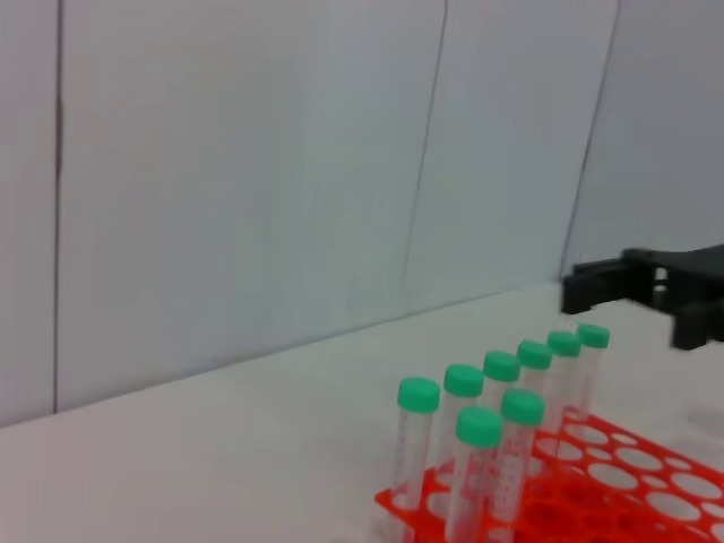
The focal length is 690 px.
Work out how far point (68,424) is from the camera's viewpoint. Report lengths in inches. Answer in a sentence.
In this image, the depth of point (68,424) is roughly 19.0 inches.
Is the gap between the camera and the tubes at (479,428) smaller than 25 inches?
yes
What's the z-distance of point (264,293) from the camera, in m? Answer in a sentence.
The distance from the camera to point (264,293) is 0.631 metres.
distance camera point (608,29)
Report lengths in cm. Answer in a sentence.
The distance from the camera to point (608,29) is 92.0 centimetres.
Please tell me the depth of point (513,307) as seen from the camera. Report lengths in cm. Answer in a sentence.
The estimated depth of point (513,307) from the camera is 88.3 centimetres.
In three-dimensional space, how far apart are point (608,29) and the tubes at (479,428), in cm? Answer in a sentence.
The tubes at (479,428) lies at a distance from point (608,29) of about 78.0 centimetres.
